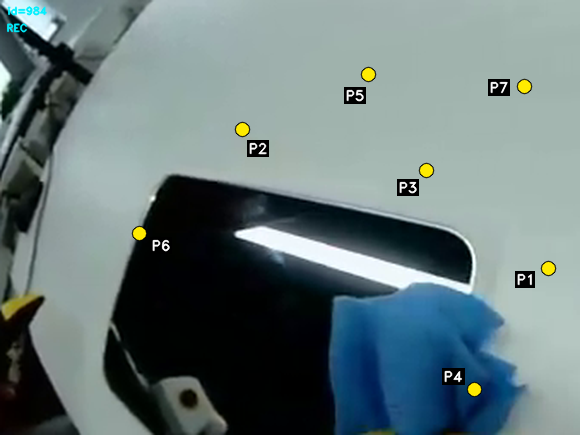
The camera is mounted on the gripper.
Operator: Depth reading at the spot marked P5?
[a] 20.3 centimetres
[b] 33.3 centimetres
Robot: a
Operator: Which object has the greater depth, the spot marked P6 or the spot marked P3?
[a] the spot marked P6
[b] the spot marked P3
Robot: a
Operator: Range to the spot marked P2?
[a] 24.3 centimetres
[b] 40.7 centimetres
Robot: a
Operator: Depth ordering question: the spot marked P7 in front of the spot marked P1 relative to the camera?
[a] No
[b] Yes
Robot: a
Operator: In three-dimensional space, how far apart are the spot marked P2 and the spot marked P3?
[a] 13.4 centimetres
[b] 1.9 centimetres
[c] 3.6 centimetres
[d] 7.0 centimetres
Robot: a
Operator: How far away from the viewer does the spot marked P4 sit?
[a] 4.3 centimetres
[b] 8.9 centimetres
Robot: b
